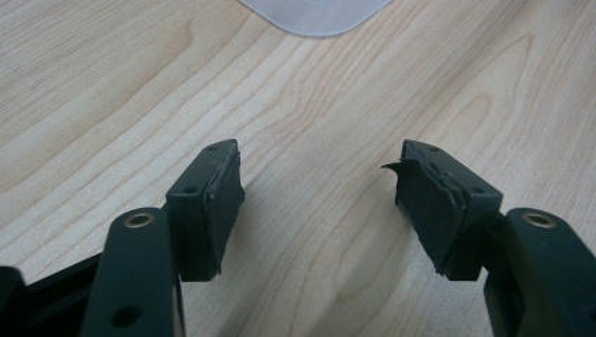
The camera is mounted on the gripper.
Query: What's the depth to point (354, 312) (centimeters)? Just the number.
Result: 9
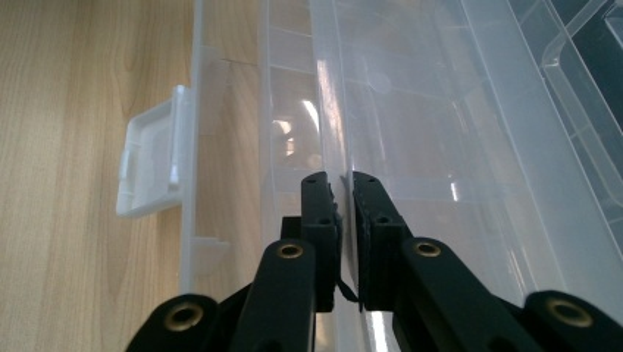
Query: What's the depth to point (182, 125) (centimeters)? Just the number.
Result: 17
